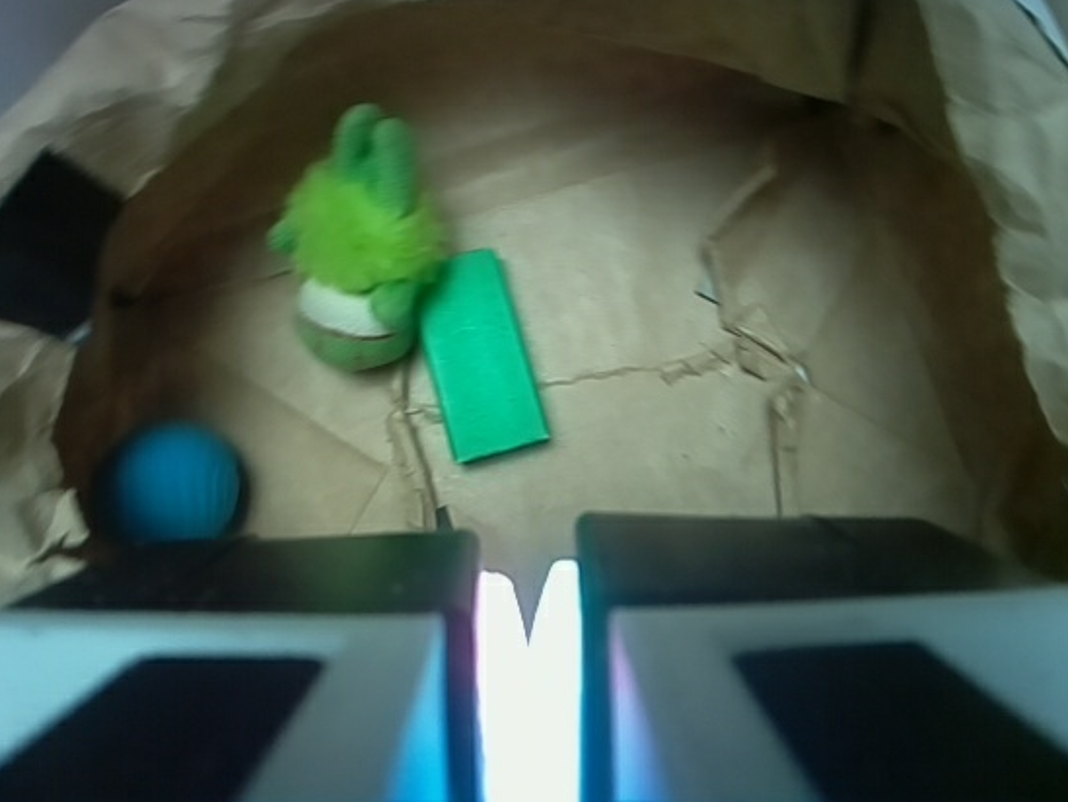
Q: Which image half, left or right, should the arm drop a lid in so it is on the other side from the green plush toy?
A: Right
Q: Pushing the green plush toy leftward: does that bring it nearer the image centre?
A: No
